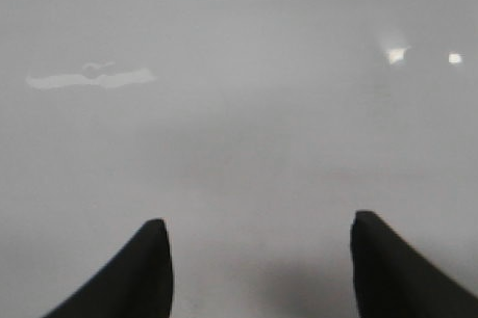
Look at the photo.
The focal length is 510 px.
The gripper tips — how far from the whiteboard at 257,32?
87 mm
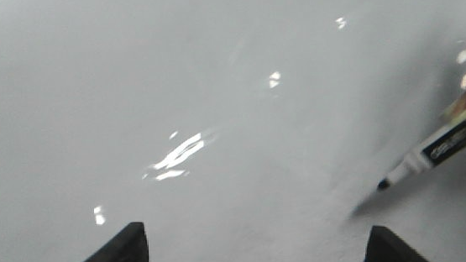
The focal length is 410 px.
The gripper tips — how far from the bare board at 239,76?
131 mm
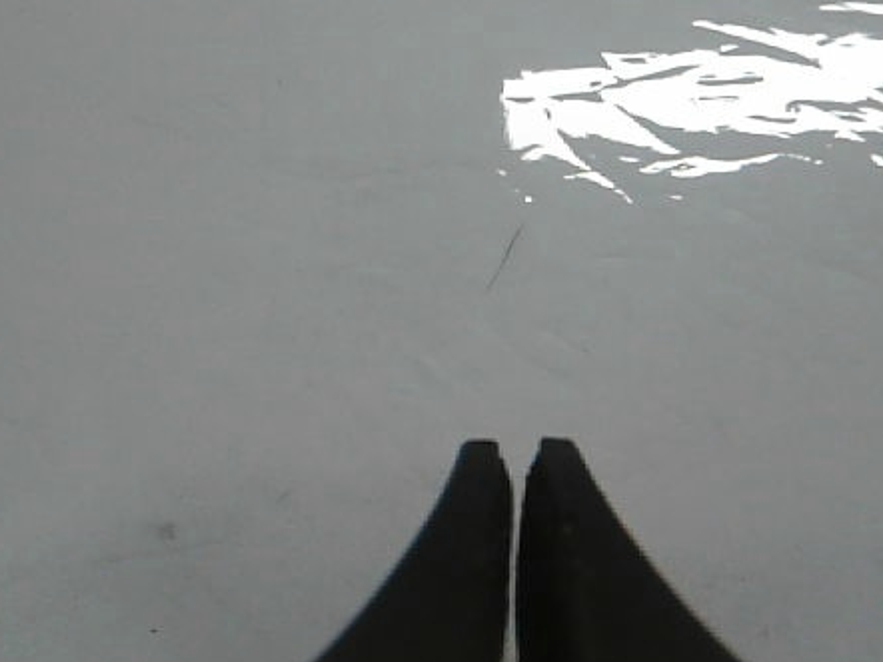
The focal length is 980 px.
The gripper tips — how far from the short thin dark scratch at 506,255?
105 mm
